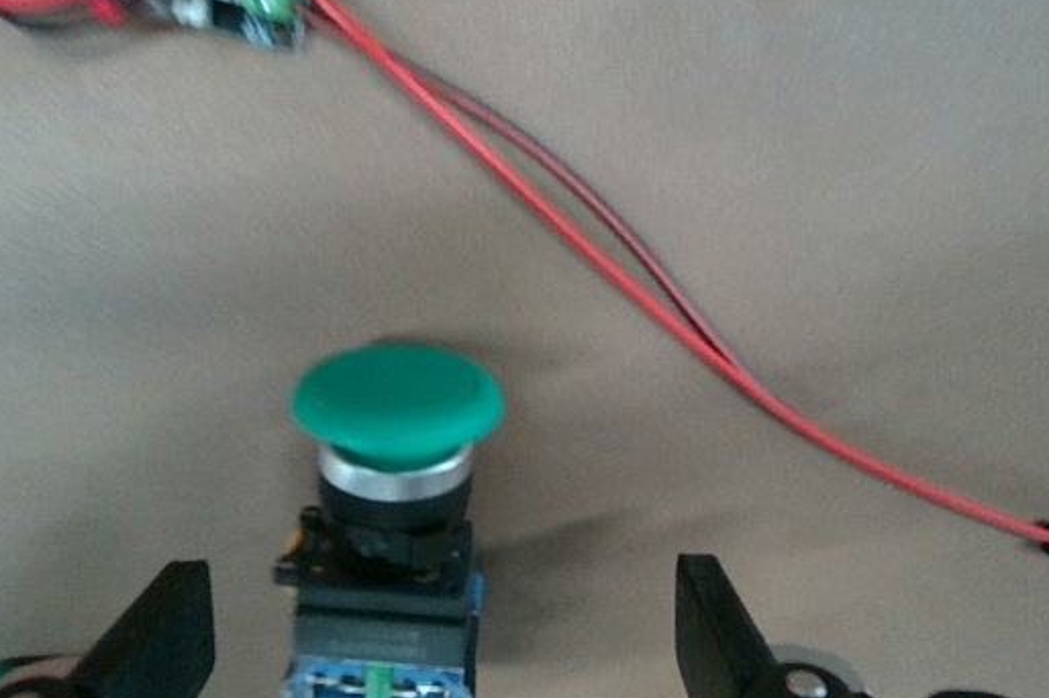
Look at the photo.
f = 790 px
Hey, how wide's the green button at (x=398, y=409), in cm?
roughly 3.9 cm
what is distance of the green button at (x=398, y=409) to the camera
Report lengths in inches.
roughly 5.7 in
